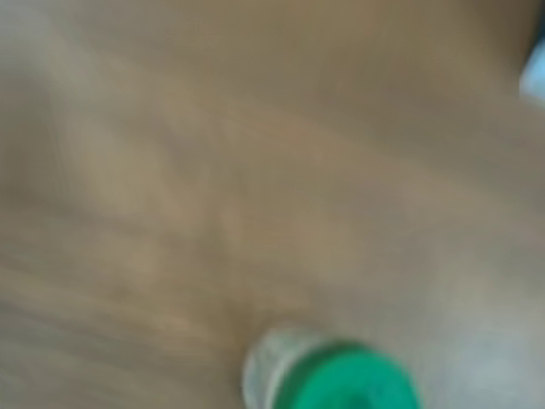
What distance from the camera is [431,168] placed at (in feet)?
1.125

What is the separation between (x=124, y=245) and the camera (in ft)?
0.985

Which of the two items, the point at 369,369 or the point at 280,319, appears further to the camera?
the point at 280,319

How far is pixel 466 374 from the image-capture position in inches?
13.76

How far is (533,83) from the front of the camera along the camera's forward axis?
1.179ft

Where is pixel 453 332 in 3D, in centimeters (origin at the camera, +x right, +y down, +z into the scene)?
(10.6, 7.4, 34.7)

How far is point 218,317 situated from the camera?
0.312 m

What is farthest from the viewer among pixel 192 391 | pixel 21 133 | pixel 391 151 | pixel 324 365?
pixel 391 151

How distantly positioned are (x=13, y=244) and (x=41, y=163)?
0.041 m

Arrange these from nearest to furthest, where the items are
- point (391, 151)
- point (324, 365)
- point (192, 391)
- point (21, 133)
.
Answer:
1. point (324, 365)
2. point (21, 133)
3. point (192, 391)
4. point (391, 151)

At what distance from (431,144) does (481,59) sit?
0.061 m

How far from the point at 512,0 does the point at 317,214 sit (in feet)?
0.590

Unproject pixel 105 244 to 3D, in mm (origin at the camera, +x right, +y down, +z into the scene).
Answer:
(-82, 19, 298)

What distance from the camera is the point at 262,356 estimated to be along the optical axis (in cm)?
29.5

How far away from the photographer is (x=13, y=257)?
288 millimetres

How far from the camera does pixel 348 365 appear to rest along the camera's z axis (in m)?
0.249

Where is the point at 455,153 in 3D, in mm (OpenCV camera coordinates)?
(107, -30, 347)

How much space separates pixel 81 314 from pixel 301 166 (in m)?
0.134

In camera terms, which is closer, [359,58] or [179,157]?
[179,157]

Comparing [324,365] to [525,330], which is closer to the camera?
[324,365]

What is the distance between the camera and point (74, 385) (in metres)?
0.295

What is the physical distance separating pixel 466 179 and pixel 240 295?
0.488ft

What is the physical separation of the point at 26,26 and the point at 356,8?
17.3 cm
